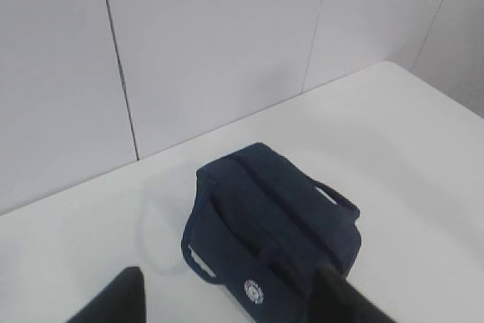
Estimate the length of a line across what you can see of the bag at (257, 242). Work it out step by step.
Actual size ≈ 17.4 cm
Edges: (227, 286), (305, 175)
Size in the image = √((305 − 227)² + (286 − 175)²) = 136 px
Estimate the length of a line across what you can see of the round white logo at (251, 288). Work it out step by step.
Actual size ≈ 3.2 cm
Edges: (246, 280), (261, 303)
Size in the image = √((261 − 246)² + (303 − 280)²) = 27 px
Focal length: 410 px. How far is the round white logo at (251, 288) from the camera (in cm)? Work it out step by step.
Distance = focal length × actual size / size in the image = 410 × 3.2 / 27 = 48.6 cm
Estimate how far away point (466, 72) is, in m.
1.259
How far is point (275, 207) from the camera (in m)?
0.472
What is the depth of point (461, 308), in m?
0.609
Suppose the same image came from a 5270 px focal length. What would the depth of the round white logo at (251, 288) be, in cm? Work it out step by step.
Distance = focal length × actual size / size in the image = 5270 × 3.2 / 27 = 624.6 cm
